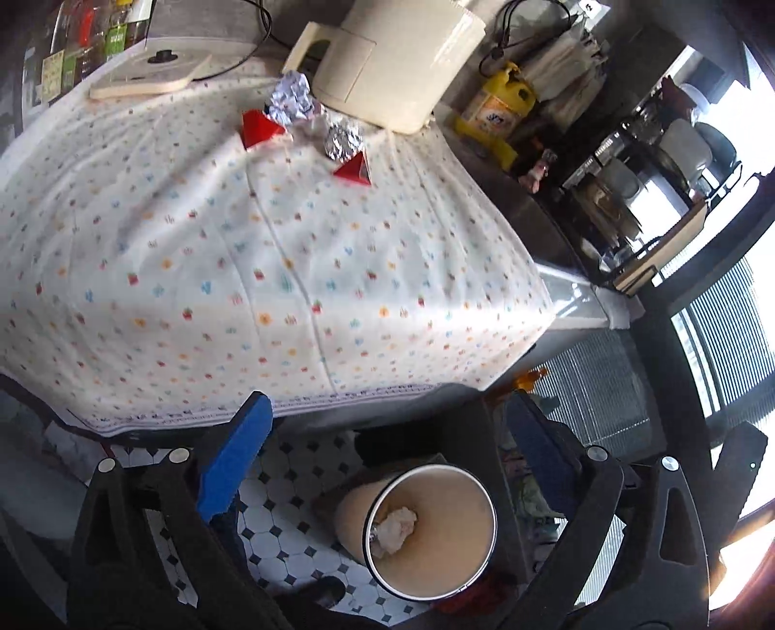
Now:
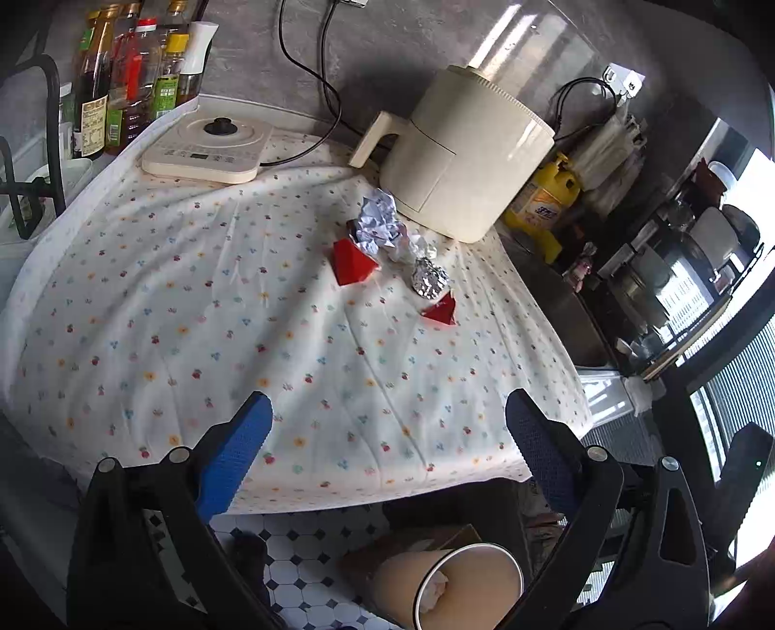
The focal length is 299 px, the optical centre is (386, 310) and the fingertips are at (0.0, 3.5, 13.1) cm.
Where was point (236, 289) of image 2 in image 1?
[148, 158]
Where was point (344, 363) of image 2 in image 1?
[232, 203]
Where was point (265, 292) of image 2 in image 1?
[173, 158]
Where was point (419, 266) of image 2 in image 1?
[331, 132]
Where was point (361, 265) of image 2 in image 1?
[267, 129]
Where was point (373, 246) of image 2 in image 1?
[283, 117]
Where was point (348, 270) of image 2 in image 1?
[253, 134]
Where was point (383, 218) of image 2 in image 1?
[294, 92]
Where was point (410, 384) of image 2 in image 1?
[304, 224]
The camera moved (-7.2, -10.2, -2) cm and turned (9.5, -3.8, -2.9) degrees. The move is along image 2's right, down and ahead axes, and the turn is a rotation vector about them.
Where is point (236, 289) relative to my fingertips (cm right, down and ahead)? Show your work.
Match in image 1: (148, 158)
Lens distortion: too large to triangulate
Depth ≈ 24.2 cm
Right of the camera ≈ -13.5 cm
Down from the camera ≈ -1.8 cm
From the fingertips = (right, down, depth) - fingertips = (-13.5, -1.8, 24.2) - (0.0, 3.5, 13.1) = (-13.5, -5.3, 11.1) cm
Between the fingers? no
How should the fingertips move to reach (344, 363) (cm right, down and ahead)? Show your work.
Match in image 1: (232, 203)
Lens distortion: too large to triangulate
Depth ≈ 24.8 cm
Right of the camera ≈ -3.6 cm
Down from the camera ≈ 4.5 cm
From the fingertips = (right, down, depth) - fingertips = (-3.6, 4.5, 24.8) - (0.0, 3.5, 13.1) = (-3.6, 1.0, 11.7) cm
Between the fingers? no
